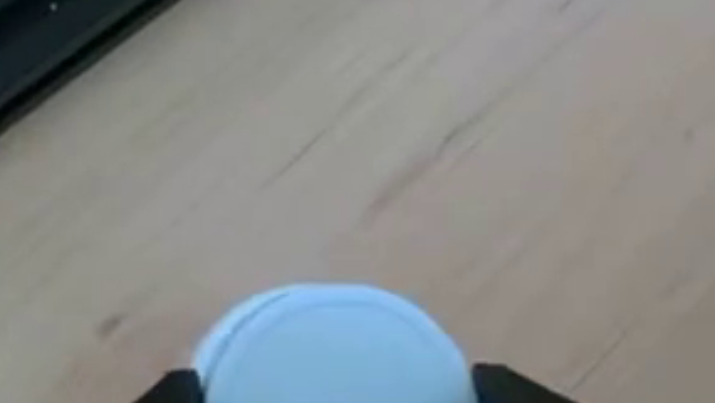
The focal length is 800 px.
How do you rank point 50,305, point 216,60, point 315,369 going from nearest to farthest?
point 315,369 → point 50,305 → point 216,60

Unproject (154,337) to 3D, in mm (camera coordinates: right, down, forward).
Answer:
(-43, 29, 164)

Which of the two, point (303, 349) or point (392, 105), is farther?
point (392, 105)

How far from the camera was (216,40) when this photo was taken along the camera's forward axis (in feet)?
0.606

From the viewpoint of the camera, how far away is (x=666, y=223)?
20.4 cm

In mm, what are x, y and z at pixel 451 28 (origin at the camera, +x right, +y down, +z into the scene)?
(22, -42, 201)

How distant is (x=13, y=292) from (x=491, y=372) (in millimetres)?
104

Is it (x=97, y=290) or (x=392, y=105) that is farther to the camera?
(x=392, y=105)

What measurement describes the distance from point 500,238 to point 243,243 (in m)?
0.060

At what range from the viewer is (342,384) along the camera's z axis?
97 mm

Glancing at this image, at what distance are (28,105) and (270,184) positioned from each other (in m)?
0.056

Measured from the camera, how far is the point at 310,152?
18.4 cm

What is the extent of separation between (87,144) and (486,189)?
92mm

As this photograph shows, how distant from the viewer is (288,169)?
7.15 inches

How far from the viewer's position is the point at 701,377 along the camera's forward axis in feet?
0.644

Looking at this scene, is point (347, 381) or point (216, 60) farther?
point (216, 60)

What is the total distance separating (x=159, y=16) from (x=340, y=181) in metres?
0.056

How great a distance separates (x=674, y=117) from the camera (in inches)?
8.33

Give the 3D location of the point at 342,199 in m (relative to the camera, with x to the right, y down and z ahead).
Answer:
(-0.004, 0.000, 0.183)

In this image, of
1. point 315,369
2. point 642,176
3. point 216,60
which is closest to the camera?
point 315,369

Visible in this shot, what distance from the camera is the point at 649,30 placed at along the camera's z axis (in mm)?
216

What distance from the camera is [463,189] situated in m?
0.192

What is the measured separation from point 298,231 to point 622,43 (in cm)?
9.7
